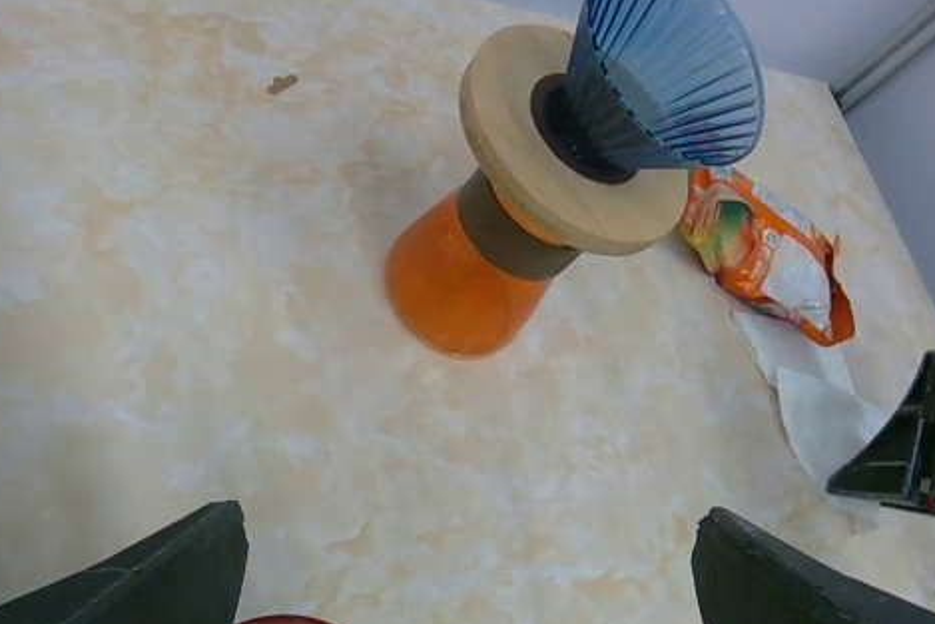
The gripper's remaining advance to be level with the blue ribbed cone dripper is 0.261 m.
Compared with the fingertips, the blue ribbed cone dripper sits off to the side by 0.088 m to the right.
